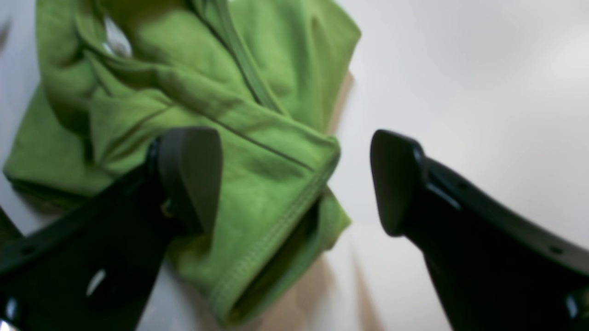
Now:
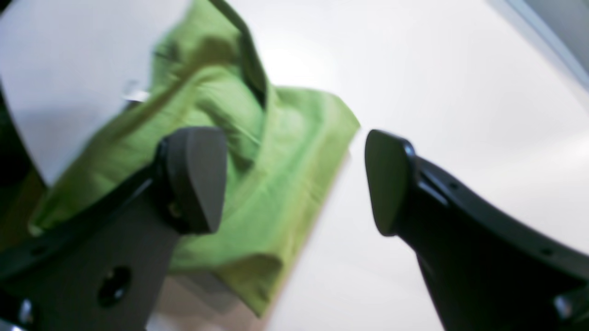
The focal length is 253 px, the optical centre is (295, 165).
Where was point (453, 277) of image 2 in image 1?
on the gripper
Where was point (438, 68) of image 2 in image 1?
out of view
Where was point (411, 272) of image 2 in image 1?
hidden
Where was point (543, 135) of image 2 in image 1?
out of view
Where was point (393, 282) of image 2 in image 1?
hidden
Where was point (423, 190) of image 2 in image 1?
on the gripper
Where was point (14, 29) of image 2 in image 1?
out of view
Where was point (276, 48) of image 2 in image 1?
out of view
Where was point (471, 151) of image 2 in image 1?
[516, 39]
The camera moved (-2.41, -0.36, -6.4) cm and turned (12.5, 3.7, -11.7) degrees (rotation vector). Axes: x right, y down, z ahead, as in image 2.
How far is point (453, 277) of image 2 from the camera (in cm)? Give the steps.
In image 1: it moves with the camera, so can't triangulate
Depth by eye ≈ 6.4 cm
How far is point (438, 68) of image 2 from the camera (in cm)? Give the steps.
In image 1: out of view, so can't triangulate
Depth by eye ≈ 34.9 cm
